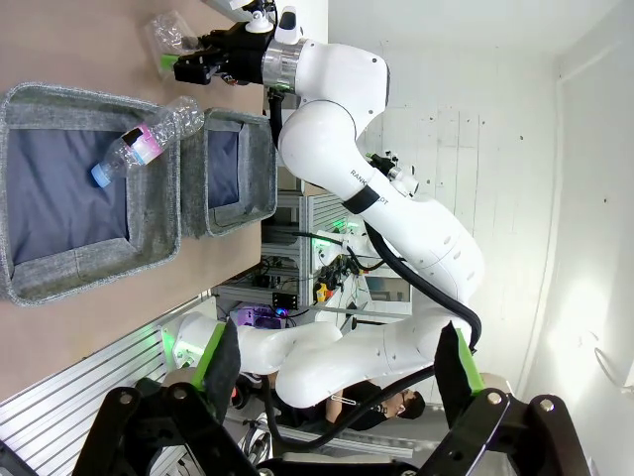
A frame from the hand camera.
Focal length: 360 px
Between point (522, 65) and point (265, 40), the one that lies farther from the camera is point (522, 65).
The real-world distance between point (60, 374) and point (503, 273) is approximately 3.38 meters.
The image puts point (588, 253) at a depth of 2.15 meters.
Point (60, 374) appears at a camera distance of 0.49 meters.
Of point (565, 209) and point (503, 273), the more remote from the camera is point (503, 273).
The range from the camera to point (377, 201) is 0.46 meters.
